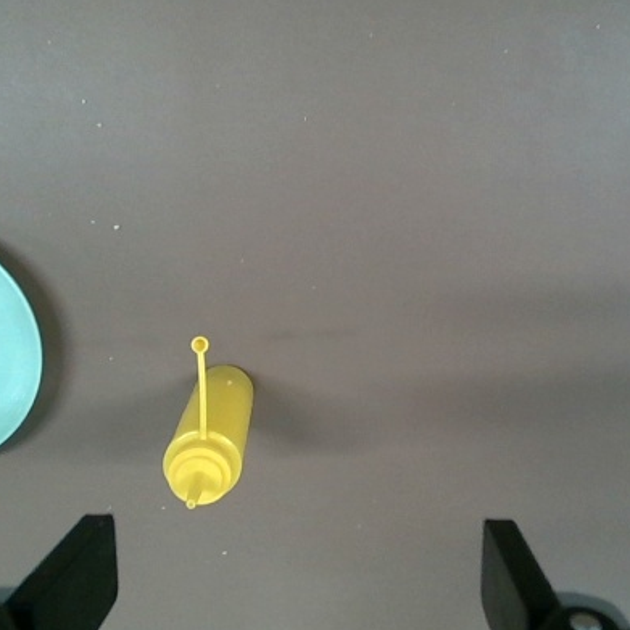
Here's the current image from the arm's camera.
(1) distance from fingertips to the yellow squeeze bottle?
(A) 22.4 centimeters
(B) 45.9 centimeters
(C) 65.7 centimeters
(D) 32.1 centimeters
Solution: (A) 22.4 centimeters
